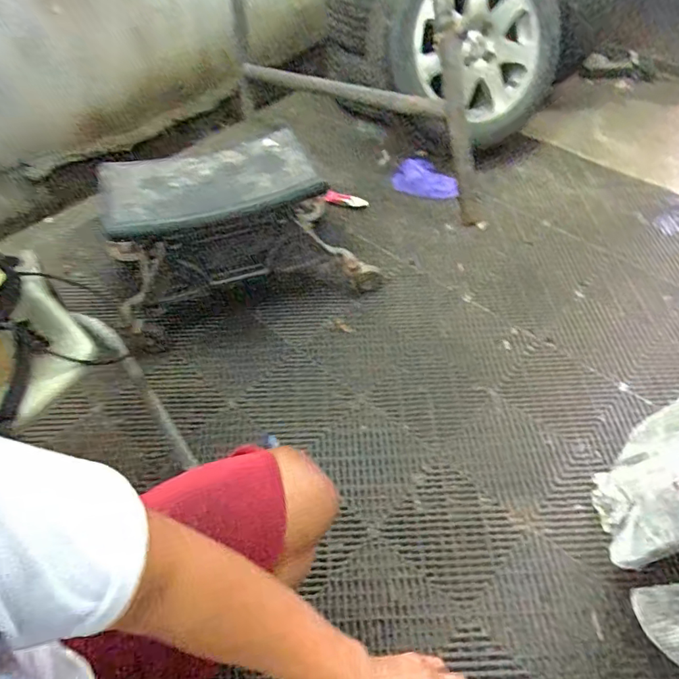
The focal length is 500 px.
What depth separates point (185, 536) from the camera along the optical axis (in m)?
0.39

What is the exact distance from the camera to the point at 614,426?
101.7 cm

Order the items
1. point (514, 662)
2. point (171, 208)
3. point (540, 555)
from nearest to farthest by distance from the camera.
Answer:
point (514, 662)
point (540, 555)
point (171, 208)

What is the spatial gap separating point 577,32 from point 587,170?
589mm

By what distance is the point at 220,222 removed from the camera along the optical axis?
39.39 inches

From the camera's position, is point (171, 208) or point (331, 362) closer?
point (171, 208)

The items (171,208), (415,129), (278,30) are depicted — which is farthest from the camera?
(278,30)

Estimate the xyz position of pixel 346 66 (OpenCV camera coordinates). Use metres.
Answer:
(0.022, -0.876, 1.607)

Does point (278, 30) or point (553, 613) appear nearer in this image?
point (553, 613)

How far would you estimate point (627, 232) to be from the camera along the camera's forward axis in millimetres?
1386

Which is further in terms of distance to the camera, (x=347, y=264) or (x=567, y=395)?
(x=347, y=264)

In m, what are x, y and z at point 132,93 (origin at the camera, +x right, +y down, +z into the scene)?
(-0.845, -1.007, 2.048)

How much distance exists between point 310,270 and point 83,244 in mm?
670

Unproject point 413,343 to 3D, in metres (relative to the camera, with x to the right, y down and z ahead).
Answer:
(0.176, 0.010, 1.191)

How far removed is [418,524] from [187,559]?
61.2cm

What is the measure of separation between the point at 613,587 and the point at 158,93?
2.12m

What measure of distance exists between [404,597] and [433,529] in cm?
12.8

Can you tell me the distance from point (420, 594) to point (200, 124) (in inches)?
67.35

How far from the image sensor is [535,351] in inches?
45.66

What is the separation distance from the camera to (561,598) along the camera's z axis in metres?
0.83

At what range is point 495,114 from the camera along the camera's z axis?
1.50 meters

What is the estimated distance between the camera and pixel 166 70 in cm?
186.2

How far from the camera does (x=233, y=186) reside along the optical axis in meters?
1.03
